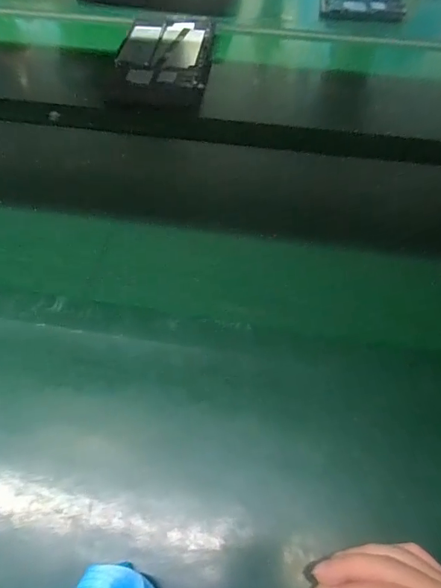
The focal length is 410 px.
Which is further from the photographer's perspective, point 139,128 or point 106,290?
point 139,128

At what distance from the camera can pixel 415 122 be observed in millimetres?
1076

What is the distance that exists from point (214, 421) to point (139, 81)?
0.560 m

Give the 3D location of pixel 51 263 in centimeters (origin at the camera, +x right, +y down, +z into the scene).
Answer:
(-19.6, -3.5, 47.1)

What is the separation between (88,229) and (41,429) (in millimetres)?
255

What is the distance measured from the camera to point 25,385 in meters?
0.384

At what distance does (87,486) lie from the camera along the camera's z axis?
337 mm

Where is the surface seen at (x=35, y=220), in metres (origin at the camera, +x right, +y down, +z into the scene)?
(-0.239, -0.095, 0.526)

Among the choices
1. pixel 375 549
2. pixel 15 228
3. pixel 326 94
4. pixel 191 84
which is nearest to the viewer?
pixel 375 549

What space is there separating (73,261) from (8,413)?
0.181 metres

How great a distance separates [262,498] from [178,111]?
60.2 cm

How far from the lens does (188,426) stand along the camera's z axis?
1.195ft

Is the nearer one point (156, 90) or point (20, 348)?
point (20, 348)

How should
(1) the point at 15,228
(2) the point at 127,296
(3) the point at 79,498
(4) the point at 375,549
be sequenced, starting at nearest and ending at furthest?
(4) the point at 375,549 → (3) the point at 79,498 → (2) the point at 127,296 → (1) the point at 15,228

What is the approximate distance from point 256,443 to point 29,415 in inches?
8.09

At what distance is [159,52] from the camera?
28.07 inches

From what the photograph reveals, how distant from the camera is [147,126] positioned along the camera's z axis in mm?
702

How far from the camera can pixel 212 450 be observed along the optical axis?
355 mm

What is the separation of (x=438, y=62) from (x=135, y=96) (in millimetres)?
771

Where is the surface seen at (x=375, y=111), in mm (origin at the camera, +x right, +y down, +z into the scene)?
(452, -535, 1192)

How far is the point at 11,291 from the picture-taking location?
0.444 m

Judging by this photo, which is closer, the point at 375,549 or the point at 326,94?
the point at 375,549

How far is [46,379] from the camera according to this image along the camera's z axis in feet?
1.276
